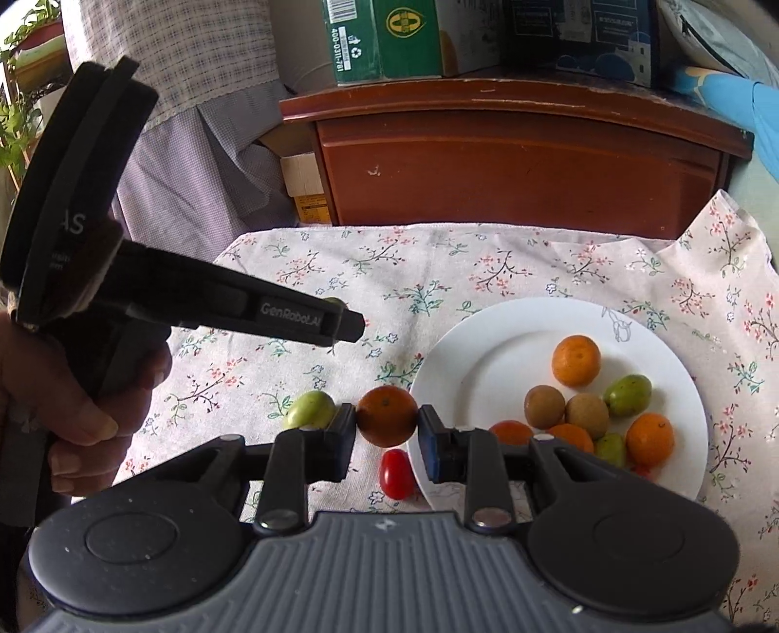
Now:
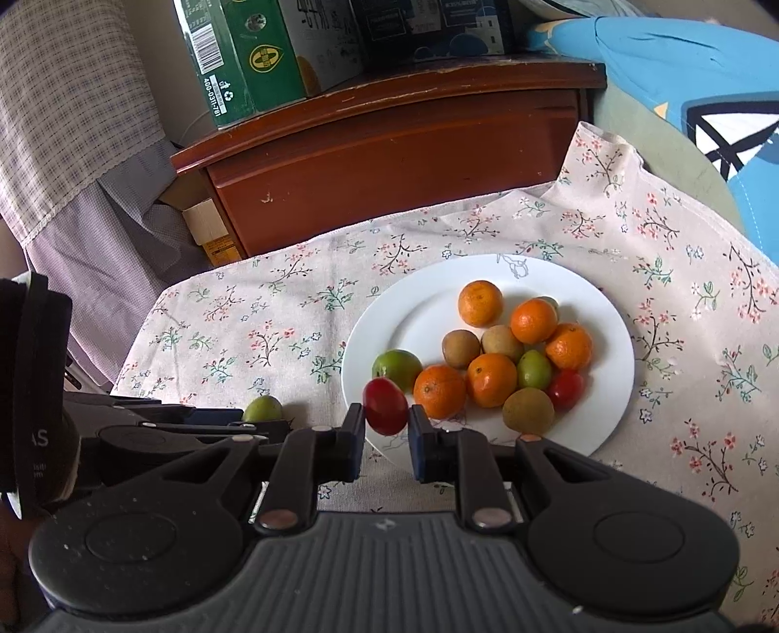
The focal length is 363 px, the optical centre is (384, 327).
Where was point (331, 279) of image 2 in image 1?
[422, 277]
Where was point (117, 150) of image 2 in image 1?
[224, 81]
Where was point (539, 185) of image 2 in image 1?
[659, 240]
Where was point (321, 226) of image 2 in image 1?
[425, 215]
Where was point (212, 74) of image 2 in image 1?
[342, 26]
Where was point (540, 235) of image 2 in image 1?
[648, 297]
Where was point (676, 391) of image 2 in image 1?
[728, 518]
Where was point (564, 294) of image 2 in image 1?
[659, 376]
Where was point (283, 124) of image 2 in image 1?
[410, 98]
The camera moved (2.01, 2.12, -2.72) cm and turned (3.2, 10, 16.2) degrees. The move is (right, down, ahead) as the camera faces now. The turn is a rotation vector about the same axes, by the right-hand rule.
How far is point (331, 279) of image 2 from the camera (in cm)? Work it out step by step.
In image 1: (422, 277)
Lens distortion: small
Corrected for the turn = (422, 277) rotated by (-3.2, -10, -16.2) degrees = (347, 298)
Parallax in y = 298 - 279 = 19 px
Pixels from centre = 298 - 327 = -29 px
Depth = (focal length × move down - pixels from centre × move ahead) / parallax = (363 × 2.12 - (-29) × (-2.72)) / 19 = (769.56 - 78.88) / 19 = 690.68 / 19 = 36.4 cm
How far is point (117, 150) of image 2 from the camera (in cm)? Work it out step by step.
In image 1: (224, 81)
Lens distortion: too large to triangulate
Depth ≈ 42.8 cm
